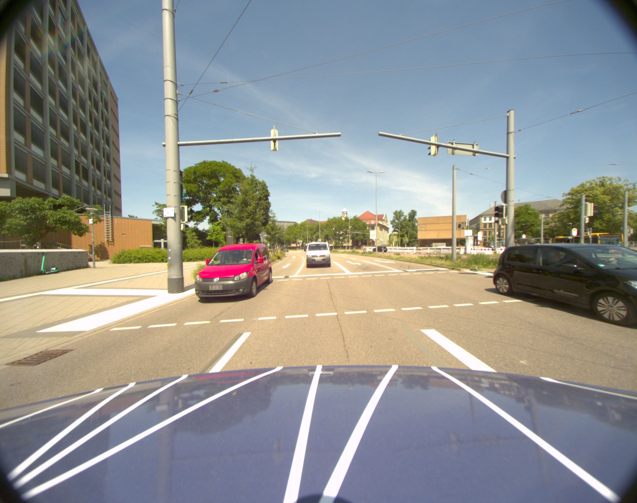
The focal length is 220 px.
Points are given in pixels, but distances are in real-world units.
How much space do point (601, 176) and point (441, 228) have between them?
60.4m

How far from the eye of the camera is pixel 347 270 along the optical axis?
49.7ft

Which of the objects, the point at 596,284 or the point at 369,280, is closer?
the point at 596,284

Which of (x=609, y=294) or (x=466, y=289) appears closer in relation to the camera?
(x=609, y=294)

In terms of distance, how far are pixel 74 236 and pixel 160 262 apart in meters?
11.0

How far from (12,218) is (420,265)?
3785 centimetres

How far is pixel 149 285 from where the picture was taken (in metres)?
10.0

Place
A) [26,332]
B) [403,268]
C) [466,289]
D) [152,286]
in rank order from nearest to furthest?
1. [26,332]
2. [466,289]
3. [152,286]
4. [403,268]

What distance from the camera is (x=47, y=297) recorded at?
24.4 feet

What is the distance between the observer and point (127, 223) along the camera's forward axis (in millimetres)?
26801

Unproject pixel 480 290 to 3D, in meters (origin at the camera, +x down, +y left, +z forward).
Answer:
(1.24, -5.51, 7.68)

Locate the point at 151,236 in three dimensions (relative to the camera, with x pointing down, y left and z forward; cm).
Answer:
(-215, 2125, 2817)

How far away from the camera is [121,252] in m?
26.5

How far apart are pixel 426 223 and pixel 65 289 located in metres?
52.0

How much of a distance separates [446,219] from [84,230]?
55.1 metres

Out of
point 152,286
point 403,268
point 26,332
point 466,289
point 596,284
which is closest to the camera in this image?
point 596,284

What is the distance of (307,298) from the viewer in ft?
24.4

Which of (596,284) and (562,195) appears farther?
(562,195)

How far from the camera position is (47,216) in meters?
20.3

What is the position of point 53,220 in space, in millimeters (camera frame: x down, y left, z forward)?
(-2914, 23546, 19768)

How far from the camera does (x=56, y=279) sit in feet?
36.5

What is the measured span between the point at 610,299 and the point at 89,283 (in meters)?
17.0

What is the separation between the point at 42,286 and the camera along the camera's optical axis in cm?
939
